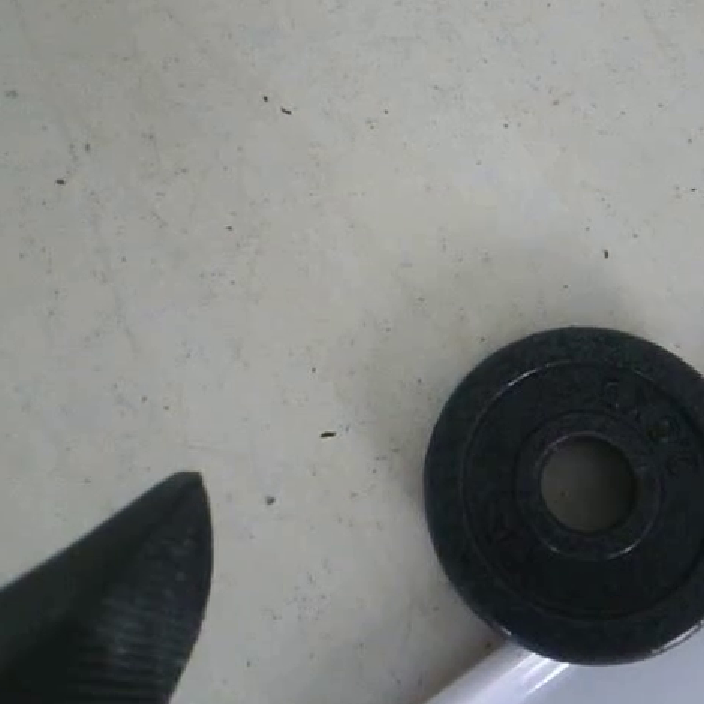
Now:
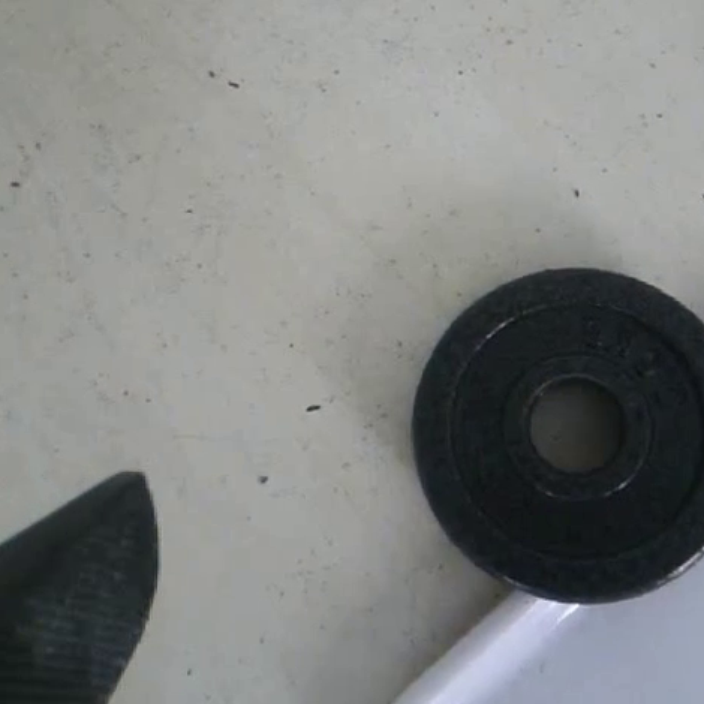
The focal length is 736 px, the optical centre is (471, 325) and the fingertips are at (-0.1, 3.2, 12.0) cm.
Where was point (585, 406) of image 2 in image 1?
[596, 466]
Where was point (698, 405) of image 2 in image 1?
out of view
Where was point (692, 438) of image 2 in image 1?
[700, 509]
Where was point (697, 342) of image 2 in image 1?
out of view
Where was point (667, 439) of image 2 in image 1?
[675, 508]
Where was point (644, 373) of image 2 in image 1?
[658, 440]
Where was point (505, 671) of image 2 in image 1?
out of view
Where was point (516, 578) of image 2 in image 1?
[513, 631]
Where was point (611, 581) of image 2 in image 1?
[608, 645]
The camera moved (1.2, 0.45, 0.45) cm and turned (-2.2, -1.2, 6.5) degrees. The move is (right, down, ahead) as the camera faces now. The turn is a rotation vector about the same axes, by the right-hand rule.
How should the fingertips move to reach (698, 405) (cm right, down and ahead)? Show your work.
Match in image 1: out of view, so can't triangulate
Estimated depth ≈ 20.0 cm
Right of the camera = (x − centre x) × depth ÷ focal length = (698 − 471) × 20.0 ÷ 736 = 6.2 cm
Down from the camera = (y − centre y) × depth ÷ focal length = (405 − 325) × 20.0 ÷ 736 = 2.2 cm
From the fingertips = (right, down, depth) − fingertips = (6.2, 2.2, 20.0) − (-0.1, 3.2, 12.0) = (6.3, -1.0, 8.0) cm
Between the fingers? no
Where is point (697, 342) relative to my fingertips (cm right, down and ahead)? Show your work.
Match in image 1: out of view, so can't triangulate
Estimated depth ≈ 20.2 cm
Right of the camera = (x − centre x) × depth ÷ focal length = (697 − 471) × 20.2 ÷ 736 = 6.2 cm
Down from the camera = (y − centre y) × depth ÷ focal length = (342 − 325) × 20.2 ÷ 736 = 0.5 cm
From the fingertips = (right, down, depth) − fingertips = (6.2, 0.5, 20.2) − (-0.1, 3.2, 12.0) = (6.3, -2.7, 8.2) cm
Between the fingers? no
